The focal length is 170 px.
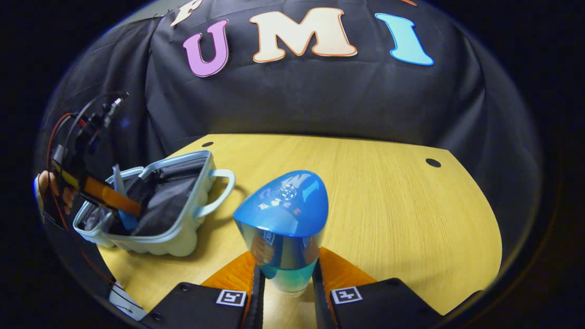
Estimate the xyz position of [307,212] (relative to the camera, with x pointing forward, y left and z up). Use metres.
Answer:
(0.067, -0.006, -0.023)

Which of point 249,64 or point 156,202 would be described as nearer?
point 156,202

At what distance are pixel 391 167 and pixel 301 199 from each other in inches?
16.15

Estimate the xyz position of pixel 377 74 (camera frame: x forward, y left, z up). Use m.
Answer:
(0.429, -0.280, 0.341)

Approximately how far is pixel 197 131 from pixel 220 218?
2.277 ft

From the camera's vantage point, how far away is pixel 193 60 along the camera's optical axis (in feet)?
1.762

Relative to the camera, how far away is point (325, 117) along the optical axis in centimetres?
56.6

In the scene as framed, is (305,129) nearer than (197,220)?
No

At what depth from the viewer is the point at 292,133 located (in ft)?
2.108

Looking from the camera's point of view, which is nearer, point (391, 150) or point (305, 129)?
point (391, 150)

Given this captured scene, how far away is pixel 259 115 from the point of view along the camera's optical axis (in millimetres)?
633

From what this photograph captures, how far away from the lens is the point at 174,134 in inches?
30.53

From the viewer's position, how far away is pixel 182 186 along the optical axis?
36.3cm

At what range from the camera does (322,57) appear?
45.4cm

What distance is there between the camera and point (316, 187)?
8.0 cm

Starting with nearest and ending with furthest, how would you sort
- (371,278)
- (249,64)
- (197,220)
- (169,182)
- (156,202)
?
(371,278), (197,220), (156,202), (169,182), (249,64)

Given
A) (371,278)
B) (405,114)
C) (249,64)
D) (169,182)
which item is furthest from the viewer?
(249,64)

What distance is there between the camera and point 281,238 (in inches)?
2.34

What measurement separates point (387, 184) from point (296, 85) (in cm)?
45.9

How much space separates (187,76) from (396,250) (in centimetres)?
100.6

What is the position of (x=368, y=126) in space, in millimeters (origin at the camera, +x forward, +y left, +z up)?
(534, -265, 153)

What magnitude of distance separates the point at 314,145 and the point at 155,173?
1.688ft

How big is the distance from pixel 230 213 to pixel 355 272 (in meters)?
0.273
